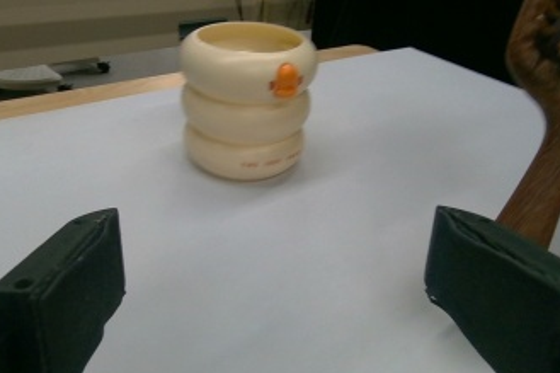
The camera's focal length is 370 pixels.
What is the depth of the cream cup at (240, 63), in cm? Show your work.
True size ≈ 9.3 cm
Edges: (181, 63), (315, 63)
Size in the image = 315 − 181 = 134 px
Distance = focal length × true size ÷ size in the image = 370 × 9.3 ÷ 134 = 25.7 cm
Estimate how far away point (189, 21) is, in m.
1.44
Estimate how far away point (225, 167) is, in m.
0.28
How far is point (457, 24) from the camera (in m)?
0.95
